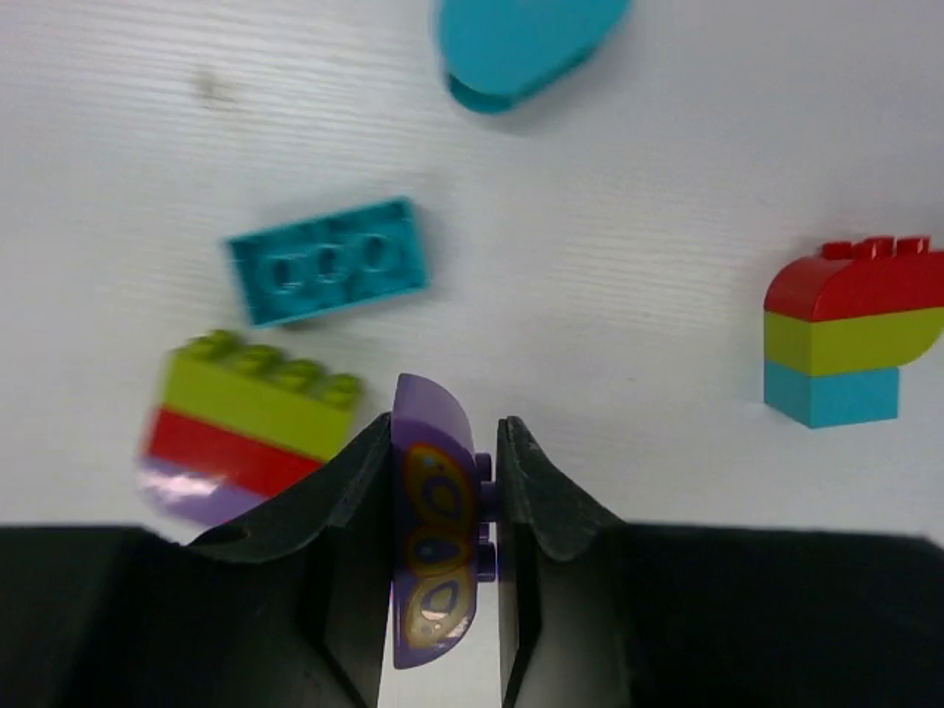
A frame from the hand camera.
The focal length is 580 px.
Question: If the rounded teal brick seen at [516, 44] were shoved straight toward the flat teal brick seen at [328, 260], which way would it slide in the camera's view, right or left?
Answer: Left.

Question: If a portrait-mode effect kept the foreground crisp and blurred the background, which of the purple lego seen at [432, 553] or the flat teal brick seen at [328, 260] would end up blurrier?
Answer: The flat teal brick.

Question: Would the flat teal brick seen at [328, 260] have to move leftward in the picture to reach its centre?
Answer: No.

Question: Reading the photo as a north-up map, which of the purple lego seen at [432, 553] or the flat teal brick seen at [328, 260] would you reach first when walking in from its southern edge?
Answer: The purple lego.

